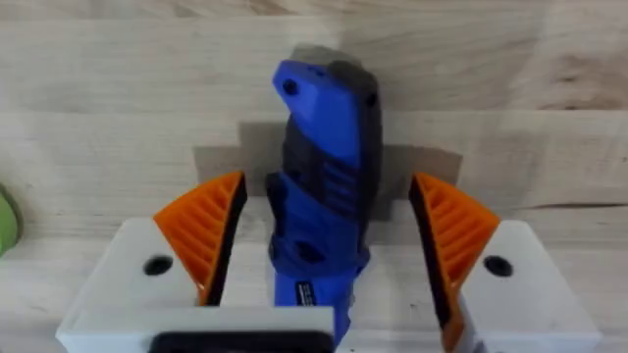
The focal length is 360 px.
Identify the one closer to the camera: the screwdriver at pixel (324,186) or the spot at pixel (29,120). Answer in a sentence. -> Of the screwdriver at pixel (324,186) and the spot at pixel (29,120), the lower depth value goes to the screwdriver at pixel (324,186).
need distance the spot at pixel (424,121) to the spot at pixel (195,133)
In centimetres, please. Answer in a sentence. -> Between the spot at pixel (424,121) and the spot at pixel (195,133), the distance is 12.4 centimetres.
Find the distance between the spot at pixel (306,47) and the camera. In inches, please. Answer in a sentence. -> The camera is separated from the spot at pixel (306,47) by 6.8 inches.
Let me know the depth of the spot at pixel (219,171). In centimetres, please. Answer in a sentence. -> The z-distance from the camera to the spot at pixel (219,171) is 21.1 centimetres.
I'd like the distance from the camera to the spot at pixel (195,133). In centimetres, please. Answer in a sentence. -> The distance between the lens and the spot at pixel (195,133) is 19.9 centimetres.
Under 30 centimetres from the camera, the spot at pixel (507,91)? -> Yep.
